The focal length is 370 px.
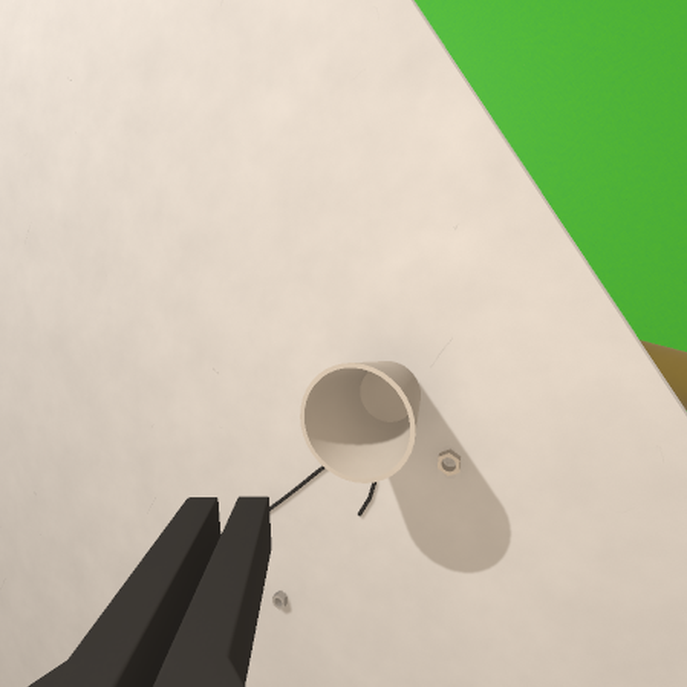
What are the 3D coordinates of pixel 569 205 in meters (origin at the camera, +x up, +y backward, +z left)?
(0.391, -1.018, -0.638)

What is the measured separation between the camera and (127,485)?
1.419ft

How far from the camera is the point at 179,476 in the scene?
1.310ft

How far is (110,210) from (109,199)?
12 millimetres

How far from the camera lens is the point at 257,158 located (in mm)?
322

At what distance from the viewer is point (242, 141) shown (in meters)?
0.326

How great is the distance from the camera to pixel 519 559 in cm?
27.7

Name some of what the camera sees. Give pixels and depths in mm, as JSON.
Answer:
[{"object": "nut", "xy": [449, 468], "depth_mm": 285}, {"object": "cup", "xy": [361, 420], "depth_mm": 292}]

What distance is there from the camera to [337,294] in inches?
12.12

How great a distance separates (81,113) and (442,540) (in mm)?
563

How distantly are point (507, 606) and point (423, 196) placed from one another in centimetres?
31.7

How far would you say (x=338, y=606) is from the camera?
1.119 ft

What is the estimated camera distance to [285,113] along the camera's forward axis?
30.7cm

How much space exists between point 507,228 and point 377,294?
0.105 m

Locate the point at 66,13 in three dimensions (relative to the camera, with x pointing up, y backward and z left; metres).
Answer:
(0.364, -0.390, 0.304)

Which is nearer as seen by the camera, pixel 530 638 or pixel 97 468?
pixel 530 638
